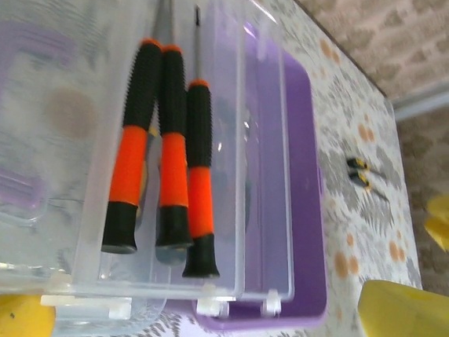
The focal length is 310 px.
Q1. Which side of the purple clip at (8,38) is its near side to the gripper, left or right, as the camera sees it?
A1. Right.

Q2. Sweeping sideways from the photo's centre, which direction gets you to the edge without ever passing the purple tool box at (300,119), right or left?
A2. Left.

